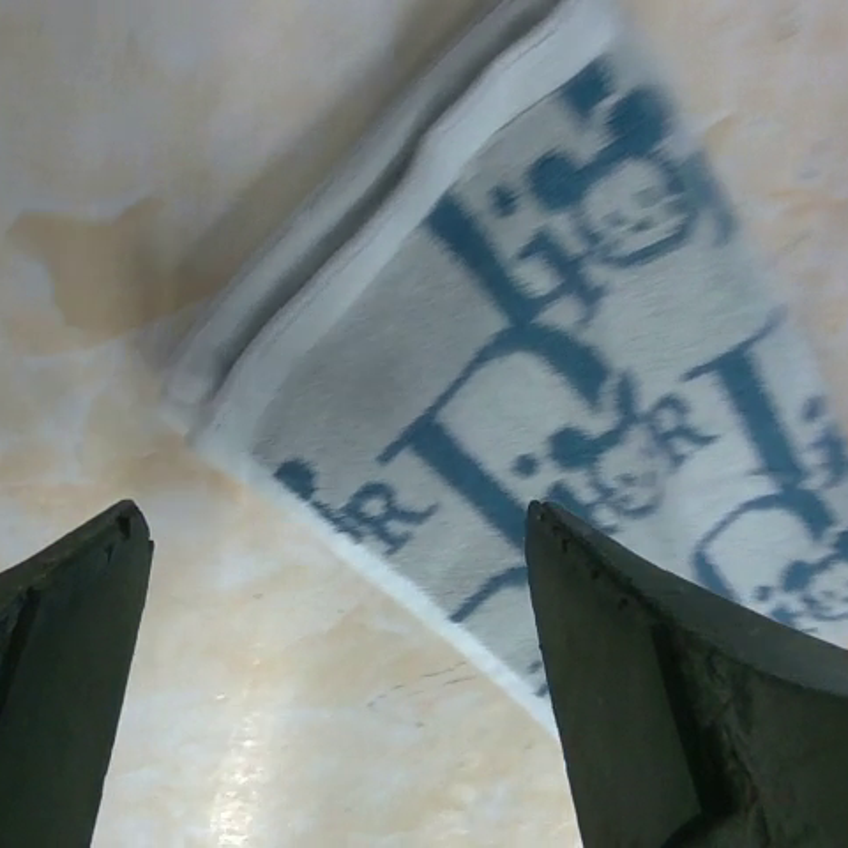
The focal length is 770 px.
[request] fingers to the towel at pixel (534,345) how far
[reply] Roughly 8 cm.
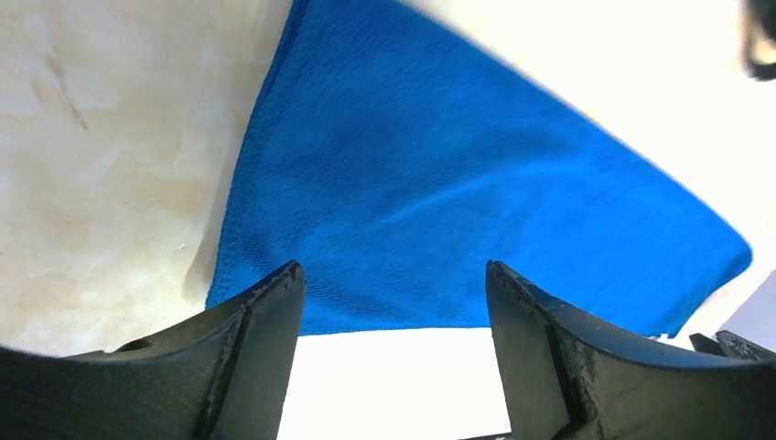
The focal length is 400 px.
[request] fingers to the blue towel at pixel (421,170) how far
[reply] Roughly 6 cm.
